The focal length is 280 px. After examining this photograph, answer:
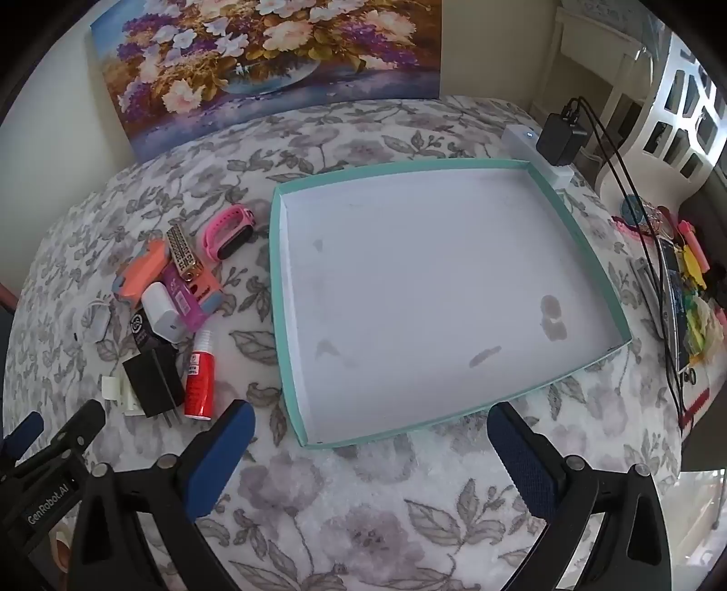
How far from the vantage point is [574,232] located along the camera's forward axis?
22.5 centimetres

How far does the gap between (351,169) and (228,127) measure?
0.321m

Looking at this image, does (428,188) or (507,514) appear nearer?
(507,514)

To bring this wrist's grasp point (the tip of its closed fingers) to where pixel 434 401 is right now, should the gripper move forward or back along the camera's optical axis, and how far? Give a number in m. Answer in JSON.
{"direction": "forward", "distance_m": 0.062}

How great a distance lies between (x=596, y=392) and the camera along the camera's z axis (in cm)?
18.5

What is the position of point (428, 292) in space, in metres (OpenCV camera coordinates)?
(0.049, -0.022, 0.222)

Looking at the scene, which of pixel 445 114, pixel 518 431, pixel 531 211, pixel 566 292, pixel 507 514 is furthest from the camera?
pixel 445 114

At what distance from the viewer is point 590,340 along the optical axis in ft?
0.660

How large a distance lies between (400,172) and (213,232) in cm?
20.5

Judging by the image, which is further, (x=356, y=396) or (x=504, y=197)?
(x=504, y=197)

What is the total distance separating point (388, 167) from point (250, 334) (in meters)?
0.204

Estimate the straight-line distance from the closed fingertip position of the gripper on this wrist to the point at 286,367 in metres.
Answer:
0.076

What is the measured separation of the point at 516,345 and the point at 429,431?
0.322 ft

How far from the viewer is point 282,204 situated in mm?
251

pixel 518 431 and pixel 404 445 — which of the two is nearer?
pixel 518 431

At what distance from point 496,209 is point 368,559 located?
0.339 m

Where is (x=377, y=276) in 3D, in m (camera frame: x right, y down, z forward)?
(0.008, -0.036, 0.229)

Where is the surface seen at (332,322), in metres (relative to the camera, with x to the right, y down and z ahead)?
(-0.028, 0.002, 0.215)

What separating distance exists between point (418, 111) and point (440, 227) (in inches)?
10.39

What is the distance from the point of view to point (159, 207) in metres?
0.290

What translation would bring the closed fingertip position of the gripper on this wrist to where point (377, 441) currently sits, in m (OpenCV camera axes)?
(0.005, 0.048, 0.054)

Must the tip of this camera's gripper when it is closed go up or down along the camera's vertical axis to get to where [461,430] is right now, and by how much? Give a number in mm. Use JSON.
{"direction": "down", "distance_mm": 44}

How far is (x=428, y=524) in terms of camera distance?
0.516 ft

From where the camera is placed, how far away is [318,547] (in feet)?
0.497

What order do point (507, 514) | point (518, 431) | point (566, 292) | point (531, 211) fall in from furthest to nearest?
point (531, 211)
point (566, 292)
point (507, 514)
point (518, 431)

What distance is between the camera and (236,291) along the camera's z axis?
23.3 cm

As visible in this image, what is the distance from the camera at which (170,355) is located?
0.191 m
